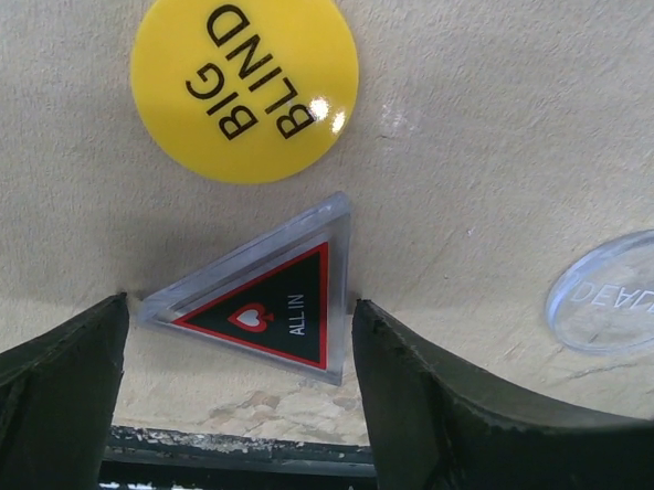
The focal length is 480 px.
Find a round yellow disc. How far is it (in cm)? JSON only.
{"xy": [243, 54], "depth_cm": 10.1}
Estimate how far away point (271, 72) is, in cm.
10.3
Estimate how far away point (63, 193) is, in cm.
12.6
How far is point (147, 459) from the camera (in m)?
0.21
